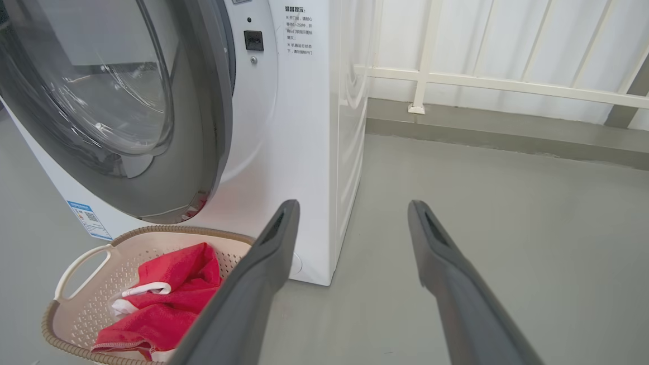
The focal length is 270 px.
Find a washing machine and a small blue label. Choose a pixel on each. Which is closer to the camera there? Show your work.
Washing machine: pixel (306, 129), depth ≈ 36.5 cm
Small blue label: pixel (87, 220), depth ≈ 61.4 cm
Compare the depths: 36.5 < 61.4
Closer: washing machine
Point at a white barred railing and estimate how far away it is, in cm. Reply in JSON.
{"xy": [490, 85], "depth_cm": 112.7}
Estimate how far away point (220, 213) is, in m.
0.499
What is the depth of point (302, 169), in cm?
40.4
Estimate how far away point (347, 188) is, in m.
0.596
